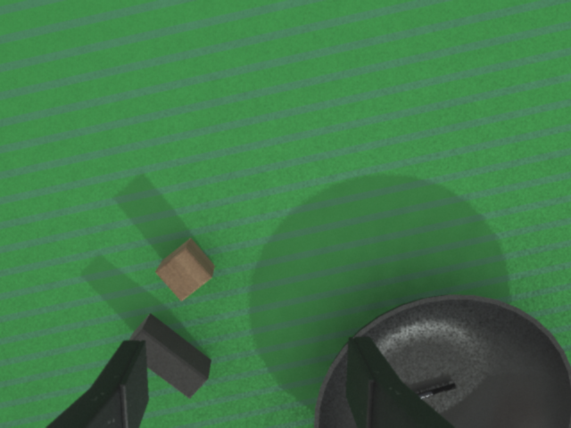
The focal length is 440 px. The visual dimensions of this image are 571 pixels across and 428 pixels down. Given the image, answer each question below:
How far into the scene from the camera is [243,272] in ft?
0.977

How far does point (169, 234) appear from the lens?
288 millimetres

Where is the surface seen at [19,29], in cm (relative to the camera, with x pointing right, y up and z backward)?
(-16.1, 11.1, -25.6)

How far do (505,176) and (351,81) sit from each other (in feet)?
0.399

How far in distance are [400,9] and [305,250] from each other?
6.38 inches

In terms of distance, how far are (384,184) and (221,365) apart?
17.0 cm

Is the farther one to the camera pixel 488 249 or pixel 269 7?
pixel 488 249

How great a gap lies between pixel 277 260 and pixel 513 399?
0.640 feet

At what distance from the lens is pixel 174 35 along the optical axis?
26.5cm

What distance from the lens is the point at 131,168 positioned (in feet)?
0.912

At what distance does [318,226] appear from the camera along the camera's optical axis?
296 millimetres

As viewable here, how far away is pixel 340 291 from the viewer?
1.004 ft

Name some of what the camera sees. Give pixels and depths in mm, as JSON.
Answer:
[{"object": "block", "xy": [172, 357], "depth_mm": 278}, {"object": "bolt", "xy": [437, 390], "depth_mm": 318}, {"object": "bowl", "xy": [469, 355], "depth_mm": 319}, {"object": "cube", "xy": [186, 269], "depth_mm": 268}]

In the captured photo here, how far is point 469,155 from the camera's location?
295 millimetres

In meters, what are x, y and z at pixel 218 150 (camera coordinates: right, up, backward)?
(-0.044, 0.041, -0.280)

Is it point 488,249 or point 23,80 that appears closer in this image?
point 23,80

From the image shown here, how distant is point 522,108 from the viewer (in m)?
0.291
